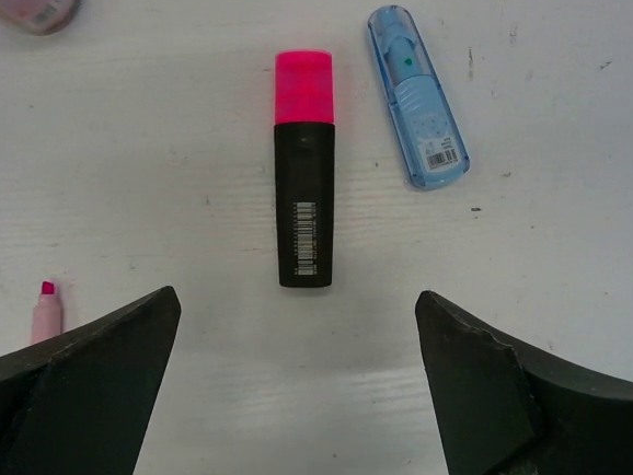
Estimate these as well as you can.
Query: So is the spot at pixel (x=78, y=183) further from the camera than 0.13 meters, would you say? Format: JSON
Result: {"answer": true}
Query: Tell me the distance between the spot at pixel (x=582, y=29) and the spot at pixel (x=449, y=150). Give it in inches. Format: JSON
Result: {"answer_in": 3.6}
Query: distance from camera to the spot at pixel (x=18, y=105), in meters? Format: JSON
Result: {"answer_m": 0.207}
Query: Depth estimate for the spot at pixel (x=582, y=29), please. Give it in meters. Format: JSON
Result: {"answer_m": 0.206}
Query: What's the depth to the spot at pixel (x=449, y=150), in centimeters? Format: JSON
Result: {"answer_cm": 19.1}
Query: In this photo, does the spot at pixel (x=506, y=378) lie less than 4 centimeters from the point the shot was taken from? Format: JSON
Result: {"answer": false}
